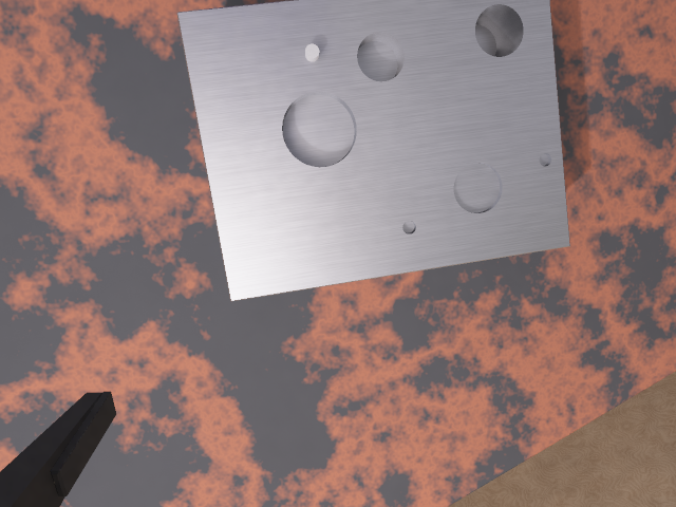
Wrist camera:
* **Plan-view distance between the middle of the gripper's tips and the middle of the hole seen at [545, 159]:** 0.105 m
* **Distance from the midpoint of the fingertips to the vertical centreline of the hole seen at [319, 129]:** 0.059 m
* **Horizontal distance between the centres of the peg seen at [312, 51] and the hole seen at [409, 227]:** 0.091 m
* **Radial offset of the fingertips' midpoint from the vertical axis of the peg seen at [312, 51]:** 0.092 m
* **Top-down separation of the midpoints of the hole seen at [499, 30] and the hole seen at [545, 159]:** 0.065 m
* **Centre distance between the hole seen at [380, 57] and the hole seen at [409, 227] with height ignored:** 0.080 m
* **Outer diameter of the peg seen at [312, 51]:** 0.006 m
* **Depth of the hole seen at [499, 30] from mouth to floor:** 0.039 m
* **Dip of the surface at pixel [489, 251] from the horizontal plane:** 0 deg
